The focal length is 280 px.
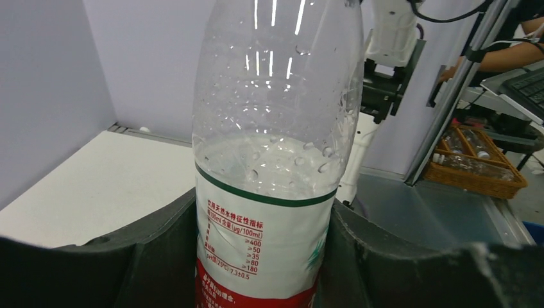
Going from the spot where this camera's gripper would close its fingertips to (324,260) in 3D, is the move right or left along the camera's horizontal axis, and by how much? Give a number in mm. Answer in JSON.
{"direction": "right", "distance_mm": 25}

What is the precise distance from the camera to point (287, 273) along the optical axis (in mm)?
86

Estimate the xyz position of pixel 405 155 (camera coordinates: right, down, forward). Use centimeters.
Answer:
(42.2, -0.6, 86.5)

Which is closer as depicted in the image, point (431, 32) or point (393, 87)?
point (393, 87)

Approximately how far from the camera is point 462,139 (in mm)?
1011

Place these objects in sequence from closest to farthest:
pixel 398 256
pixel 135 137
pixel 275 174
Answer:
pixel 398 256 < pixel 275 174 < pixel 135 137

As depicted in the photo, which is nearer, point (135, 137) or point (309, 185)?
point (309, 185)

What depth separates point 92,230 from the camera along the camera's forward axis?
640mm

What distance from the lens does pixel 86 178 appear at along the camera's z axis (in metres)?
0.766

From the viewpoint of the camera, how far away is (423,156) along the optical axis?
2.669 ft

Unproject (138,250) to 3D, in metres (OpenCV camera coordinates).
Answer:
(-0.032, 0.022, 0.066)

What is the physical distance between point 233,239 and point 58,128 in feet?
3.012

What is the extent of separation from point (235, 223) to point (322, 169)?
0.096 ft

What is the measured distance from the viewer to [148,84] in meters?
0.901

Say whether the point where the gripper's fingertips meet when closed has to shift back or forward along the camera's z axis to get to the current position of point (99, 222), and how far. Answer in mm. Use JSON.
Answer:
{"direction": "forward", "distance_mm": 509}

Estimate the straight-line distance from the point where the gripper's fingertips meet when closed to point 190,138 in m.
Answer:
0.899

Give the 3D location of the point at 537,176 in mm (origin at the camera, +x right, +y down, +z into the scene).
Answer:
(2246, 157, 2304)

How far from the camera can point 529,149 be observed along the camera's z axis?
1.235m

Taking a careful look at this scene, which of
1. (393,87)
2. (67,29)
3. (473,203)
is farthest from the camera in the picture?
(473,203)

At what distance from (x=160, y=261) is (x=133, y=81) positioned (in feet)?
3.175

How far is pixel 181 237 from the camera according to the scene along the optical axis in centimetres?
9.7

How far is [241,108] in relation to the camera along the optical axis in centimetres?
7.8

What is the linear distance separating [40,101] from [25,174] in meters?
0.194

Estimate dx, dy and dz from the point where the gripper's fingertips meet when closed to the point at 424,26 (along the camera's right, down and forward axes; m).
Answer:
(0.374, -0.330, 0.509)

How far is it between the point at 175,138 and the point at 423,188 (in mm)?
831

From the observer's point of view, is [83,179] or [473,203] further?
[473,203]

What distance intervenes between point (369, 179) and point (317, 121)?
0.847 meters
